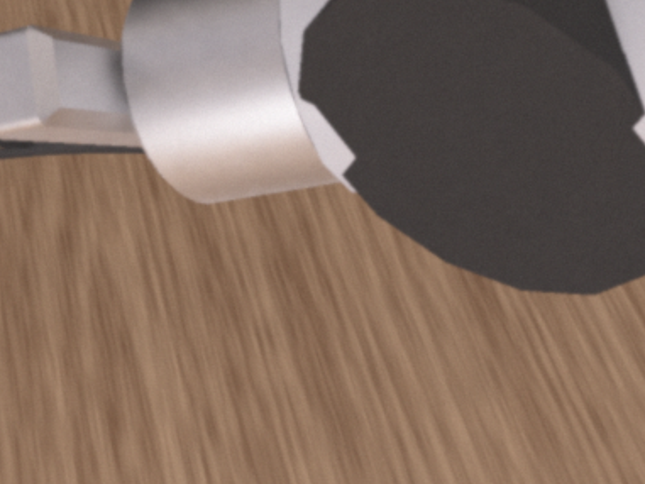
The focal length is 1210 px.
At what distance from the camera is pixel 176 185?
0.372 metres

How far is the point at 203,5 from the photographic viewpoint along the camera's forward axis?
1.147ft

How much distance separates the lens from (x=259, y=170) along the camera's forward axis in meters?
0.359

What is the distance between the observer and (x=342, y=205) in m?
0.909

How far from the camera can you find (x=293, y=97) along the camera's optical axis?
338 millimetres

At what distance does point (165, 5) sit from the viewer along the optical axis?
1.172 ft

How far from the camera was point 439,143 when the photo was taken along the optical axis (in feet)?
1.028

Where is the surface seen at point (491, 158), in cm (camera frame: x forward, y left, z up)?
(30.7, -4.3, 2.1)

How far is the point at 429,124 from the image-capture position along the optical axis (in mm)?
310

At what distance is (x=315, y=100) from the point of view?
0.328 meters
